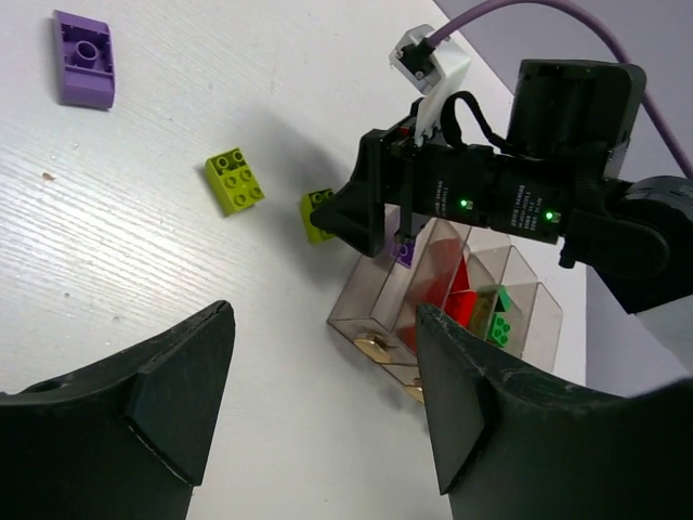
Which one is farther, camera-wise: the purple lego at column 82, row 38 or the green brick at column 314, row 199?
the green brick
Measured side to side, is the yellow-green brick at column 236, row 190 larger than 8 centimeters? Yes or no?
no
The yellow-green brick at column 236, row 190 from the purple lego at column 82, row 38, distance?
14.6 centimeters
